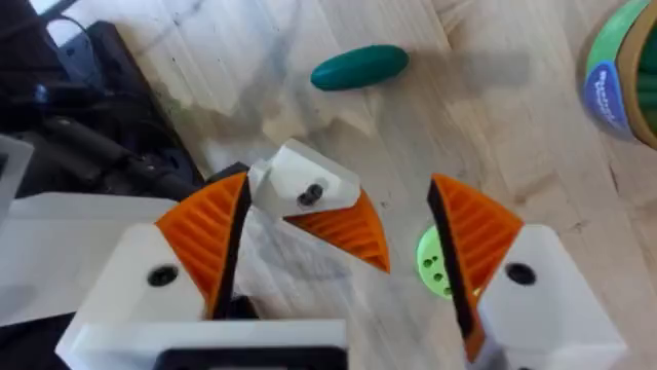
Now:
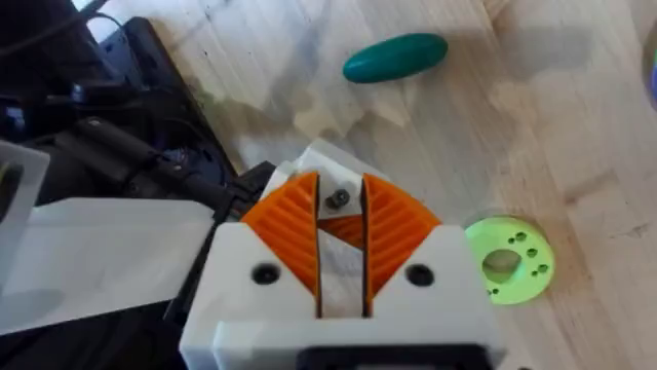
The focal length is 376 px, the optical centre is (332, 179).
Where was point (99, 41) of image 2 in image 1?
[59, 45]
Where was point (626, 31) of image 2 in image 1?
[562, 48]
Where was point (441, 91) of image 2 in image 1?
[403, 100]
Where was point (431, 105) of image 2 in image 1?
[394, 112]
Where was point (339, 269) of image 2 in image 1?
[307, 273]
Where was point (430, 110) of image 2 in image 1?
[393, 117]
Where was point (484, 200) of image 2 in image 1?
hidden
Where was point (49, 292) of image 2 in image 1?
[23, 285]
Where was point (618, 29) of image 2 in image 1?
[555, 46]
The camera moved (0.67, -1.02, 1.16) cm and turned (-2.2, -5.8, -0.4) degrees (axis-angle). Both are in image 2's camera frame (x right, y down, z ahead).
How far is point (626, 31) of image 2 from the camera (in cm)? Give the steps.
Same point in image 1: (562, 48)
Lens distortion: small
With the camera's turn undone = (562, 48) rotated by (2.2, 5.8, 0.4) degrees = (623, 23)
Parallax in y = 23 - 31 = -8 px, too small to triangulate
Estimated depth: about 28.8 cm
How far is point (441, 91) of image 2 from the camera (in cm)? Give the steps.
Same point in image 1: (403, 100)
Lens distortion: small
With the camera's turn undone = (403, 100) rotated by (2.2, 5.8, 0.4) degrees = (445, 83)
Parallax in y = 83 - 91 = -8 px, too small to triangulate
Estimated depth: about 33.4 cm
